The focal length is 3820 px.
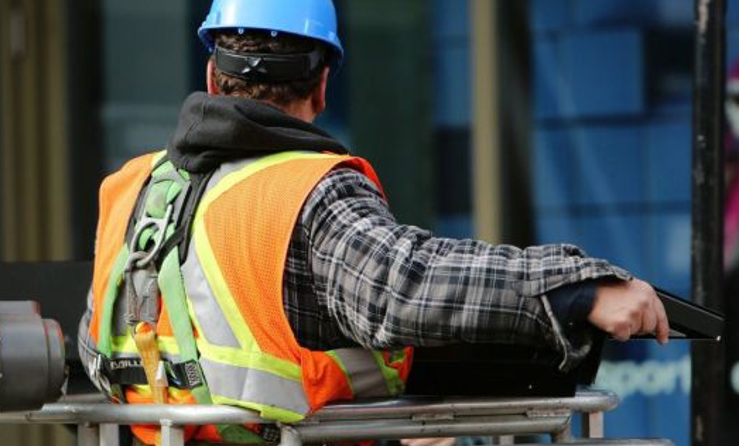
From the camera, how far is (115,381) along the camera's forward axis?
7812 millimetres

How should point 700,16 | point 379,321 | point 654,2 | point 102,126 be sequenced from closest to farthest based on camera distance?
point 379,321
point 700,16
point 654,2
point 102,126

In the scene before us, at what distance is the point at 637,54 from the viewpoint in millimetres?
13817

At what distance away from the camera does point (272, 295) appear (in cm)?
707

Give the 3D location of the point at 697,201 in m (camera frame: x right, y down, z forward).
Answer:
(0.72, -0.05, 8.36)

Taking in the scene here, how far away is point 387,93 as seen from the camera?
14897mm

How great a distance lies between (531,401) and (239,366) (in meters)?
0.59

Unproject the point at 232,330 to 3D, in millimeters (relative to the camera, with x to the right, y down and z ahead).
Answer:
(-255, 202, 7128)

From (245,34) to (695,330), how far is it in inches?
48.3

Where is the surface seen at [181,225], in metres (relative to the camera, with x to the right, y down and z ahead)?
(-0.36, 0.00, 7.37)

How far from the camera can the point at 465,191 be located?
14.6 metres

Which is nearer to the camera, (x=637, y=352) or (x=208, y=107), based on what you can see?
(x=208, y=107)

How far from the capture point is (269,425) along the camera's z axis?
747cm

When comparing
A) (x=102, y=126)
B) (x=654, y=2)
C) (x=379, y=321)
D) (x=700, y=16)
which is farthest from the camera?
(x=102, y=126)

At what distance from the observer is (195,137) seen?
738 cm

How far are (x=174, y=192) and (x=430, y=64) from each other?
7156 millimetres

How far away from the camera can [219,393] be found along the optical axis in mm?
7137

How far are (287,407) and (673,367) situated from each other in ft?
22.3

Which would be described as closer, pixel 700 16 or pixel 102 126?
pixel 700 16

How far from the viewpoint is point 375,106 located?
49.0 feet

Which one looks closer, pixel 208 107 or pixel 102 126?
pixel 208 107

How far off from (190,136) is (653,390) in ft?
21.5

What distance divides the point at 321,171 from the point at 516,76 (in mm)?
7280
